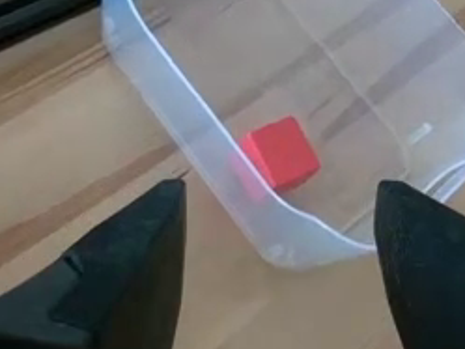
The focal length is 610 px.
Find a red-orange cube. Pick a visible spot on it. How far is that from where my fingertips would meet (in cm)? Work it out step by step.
Where the fingertips would meet: at (291, 212), depth ~ 11.0 cm
Red-orange cube: at (279, 150), depth ~ 30.3 cm
Forward = object depth - fingertip depth = 30.3 - 11.0 = 19.3 cm
Right of the fingertips ~ 1.2 cm
Down from the fingertips ~ 0.3 cm
Distance = sqrt(forward**2 + right**2 + down**2) = sqrt(19.3**2 + 1.2**2 + 0.3**2) = 19.3 cm
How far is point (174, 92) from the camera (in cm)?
29.3
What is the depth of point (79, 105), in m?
0.317
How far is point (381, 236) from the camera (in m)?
0.103
